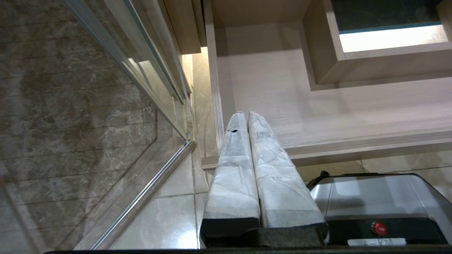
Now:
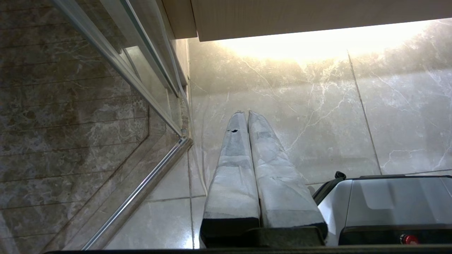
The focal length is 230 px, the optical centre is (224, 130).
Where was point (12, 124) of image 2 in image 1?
[34, 128]
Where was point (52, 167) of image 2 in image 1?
[71, 166]
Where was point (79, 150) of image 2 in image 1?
[94, 151]
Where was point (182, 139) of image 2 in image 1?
[187, 142]
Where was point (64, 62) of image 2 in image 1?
[79, 72]
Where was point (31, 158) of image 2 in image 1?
[52, 158]
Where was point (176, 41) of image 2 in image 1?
[182, 55]
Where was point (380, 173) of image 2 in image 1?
[363, 171]
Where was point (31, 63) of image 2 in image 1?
[49, 72]
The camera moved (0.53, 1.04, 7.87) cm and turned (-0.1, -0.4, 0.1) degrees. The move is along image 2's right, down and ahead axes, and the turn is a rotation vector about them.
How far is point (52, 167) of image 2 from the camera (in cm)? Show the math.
Match in image 1: (71, 166)
Lens distortion: small
Without the rotation = (71, 166) rotated by (0.1, 0.4, -0.1) degrees = (73, 166)
Parallax in x = 73 - 52 = 21 px
Pixels from centre = 73 - 224 = -151 px
Depth = (focal length * move right - pixels from centre * move ahead) / parallax = (230 * 0.53 - (-151) * 7.87) / 21 = (121.9 - (-1188.37)) / 21 = 1310.27 / 21 = 62.4 cm
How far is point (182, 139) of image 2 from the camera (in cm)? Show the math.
Match in image 1: (187, 142)
Lens distortion: small
Without the rotation = (187, 142) rotated by (0.1, 0.4, -0.1) degrees = (189, 142)
Parallax in x = 189 - 182 = 7 px, too small to triangulate
Depth ~ 64.0 cm
